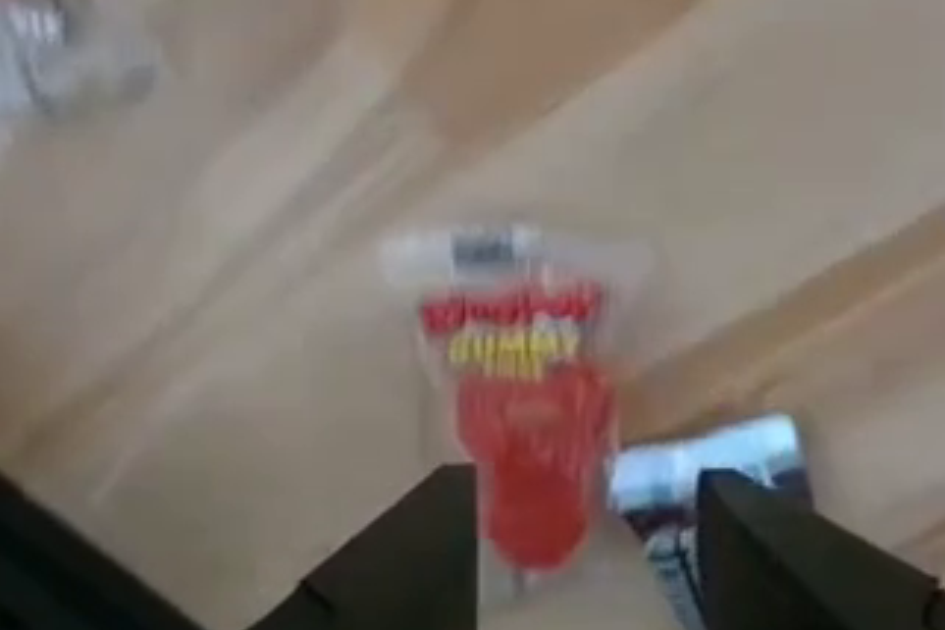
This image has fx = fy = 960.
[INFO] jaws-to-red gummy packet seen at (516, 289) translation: 0.8 centimeters left, 1.3 centimeters up, 4.2 centimeters forward.
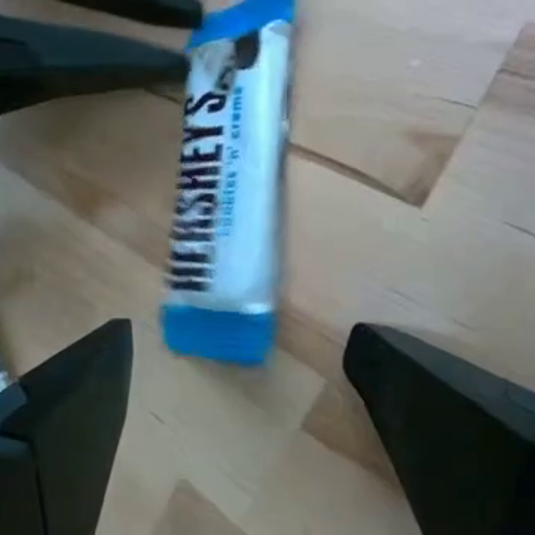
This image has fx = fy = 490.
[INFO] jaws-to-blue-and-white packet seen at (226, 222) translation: 0.7 centimeters left, 2.4 centimeters up, 1.7 centimeters forward.
